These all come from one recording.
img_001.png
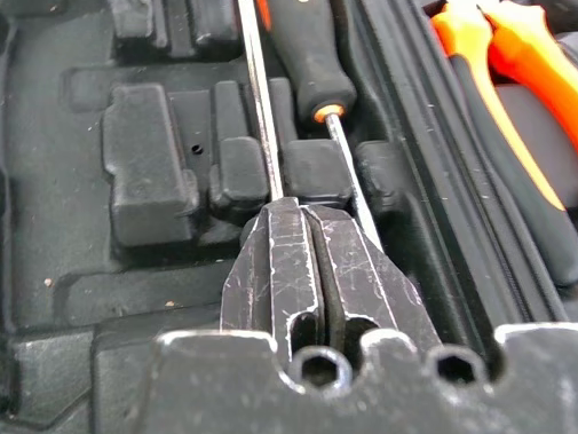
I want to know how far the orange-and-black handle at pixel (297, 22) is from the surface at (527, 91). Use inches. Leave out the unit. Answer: 3.3
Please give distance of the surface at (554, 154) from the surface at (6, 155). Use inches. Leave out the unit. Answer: 6.7
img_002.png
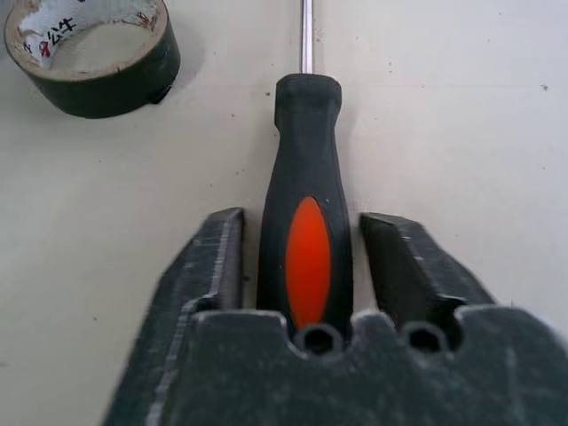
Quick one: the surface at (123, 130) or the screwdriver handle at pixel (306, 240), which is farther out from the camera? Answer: surface at (123, 130)
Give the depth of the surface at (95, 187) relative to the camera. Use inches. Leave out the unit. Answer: 4.5
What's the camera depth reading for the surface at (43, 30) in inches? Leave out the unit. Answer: 5.0
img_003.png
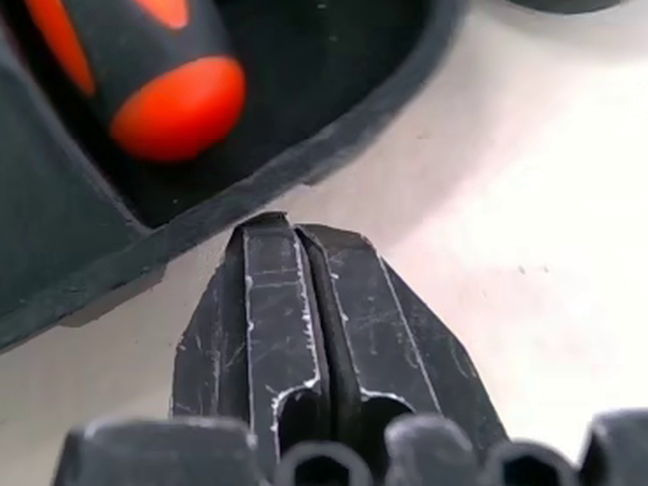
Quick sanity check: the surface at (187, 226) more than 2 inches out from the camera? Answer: Yes.
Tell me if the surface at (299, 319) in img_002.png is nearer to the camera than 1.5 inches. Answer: No.
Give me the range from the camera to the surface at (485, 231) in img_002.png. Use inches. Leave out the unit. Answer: 4.5
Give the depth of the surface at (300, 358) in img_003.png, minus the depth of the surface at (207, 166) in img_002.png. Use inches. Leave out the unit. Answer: -2.0
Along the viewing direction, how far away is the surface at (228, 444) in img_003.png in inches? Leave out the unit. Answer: 2.0
